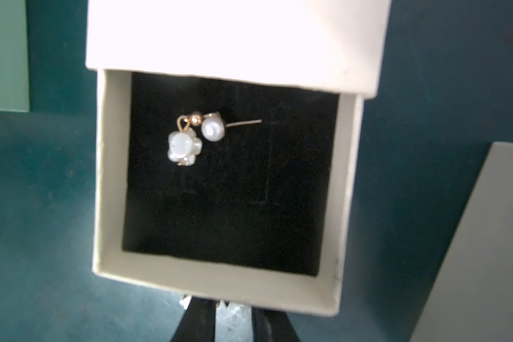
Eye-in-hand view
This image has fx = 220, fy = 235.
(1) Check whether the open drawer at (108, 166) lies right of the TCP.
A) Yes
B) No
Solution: B
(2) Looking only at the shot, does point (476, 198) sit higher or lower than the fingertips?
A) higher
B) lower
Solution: A
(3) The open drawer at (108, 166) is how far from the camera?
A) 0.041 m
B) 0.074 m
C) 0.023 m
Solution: B
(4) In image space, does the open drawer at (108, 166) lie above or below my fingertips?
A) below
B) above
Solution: B
